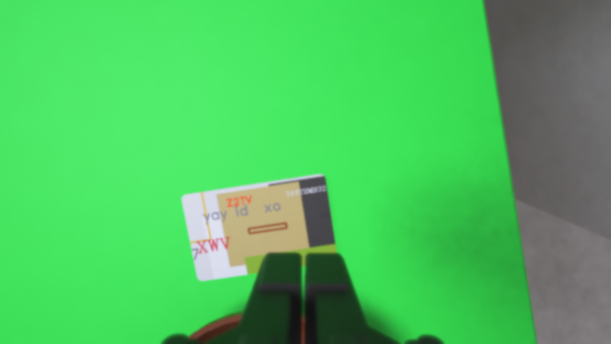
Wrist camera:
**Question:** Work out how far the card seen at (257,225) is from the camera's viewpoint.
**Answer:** It's roughly 249 mm from the lens.

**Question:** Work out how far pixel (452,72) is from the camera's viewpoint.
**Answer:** It's roughly 236 mm from the lens.

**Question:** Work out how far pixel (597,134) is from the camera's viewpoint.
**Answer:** It's roughly 707 mm from the lens.

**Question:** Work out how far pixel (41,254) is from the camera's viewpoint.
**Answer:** It's roughly 254 mm from the lens.

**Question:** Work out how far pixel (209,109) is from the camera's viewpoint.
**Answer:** It's roughly 240 mm from the lens.

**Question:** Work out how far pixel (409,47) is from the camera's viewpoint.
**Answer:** It's roughly 235 mm from the lens.

